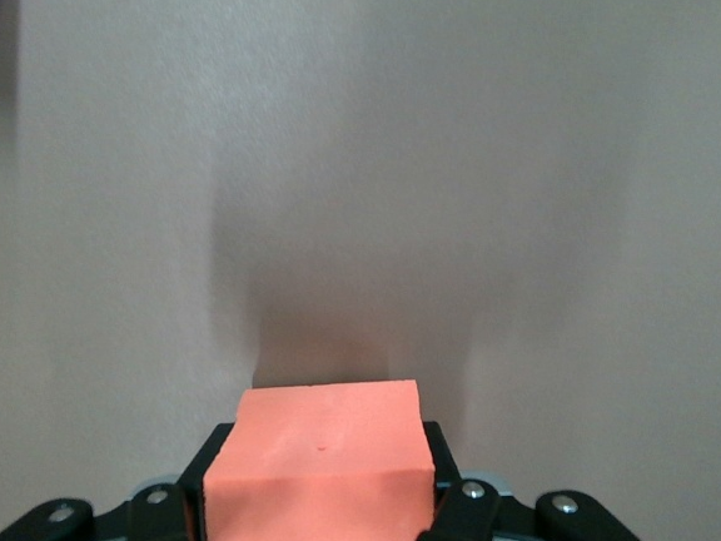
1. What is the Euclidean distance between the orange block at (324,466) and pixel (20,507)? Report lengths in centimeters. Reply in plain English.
Pixel (20,507) lies at a distance from the orange block at (324,466) of about 14.0 centimeters.
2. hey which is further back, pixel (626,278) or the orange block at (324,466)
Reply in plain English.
Of pixel (626,278) and the orange block at (324,466), the one sitting further away is pixel (626,278).
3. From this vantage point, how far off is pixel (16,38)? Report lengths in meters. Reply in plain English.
Along the camera's viewing axis, pixel (16,38) is 0.160 meters out.
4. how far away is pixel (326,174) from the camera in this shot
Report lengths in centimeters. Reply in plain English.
In this image, the depth of pixel (326,174) is roughly 17.0 centimeters.
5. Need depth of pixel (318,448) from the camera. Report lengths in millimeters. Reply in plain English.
Along the camera's viewing axis, pixel (318,448) is 132 millimeters out.
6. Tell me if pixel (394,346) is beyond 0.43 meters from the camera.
no
